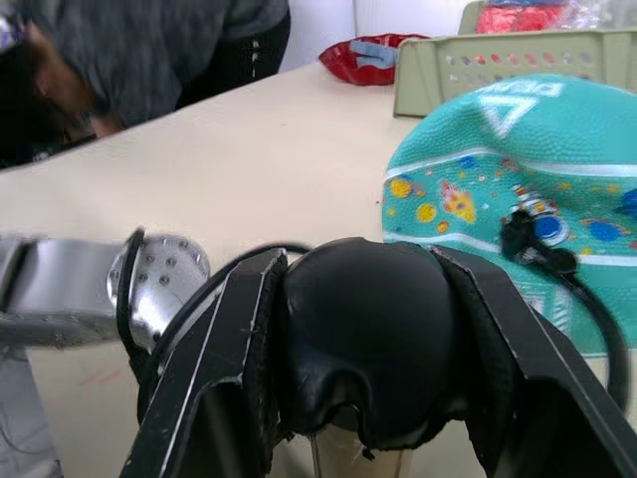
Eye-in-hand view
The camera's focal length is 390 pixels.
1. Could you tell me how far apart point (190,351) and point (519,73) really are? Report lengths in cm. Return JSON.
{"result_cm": 50.7}
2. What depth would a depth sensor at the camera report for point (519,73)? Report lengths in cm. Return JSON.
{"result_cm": 44.8}
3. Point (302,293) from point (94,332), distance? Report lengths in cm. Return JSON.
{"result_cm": 20.3}
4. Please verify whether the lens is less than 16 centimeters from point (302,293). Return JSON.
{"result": true}
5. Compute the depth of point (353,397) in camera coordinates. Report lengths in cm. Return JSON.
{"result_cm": 6.3}
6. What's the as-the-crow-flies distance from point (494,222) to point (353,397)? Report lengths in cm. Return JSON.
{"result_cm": 18.9}
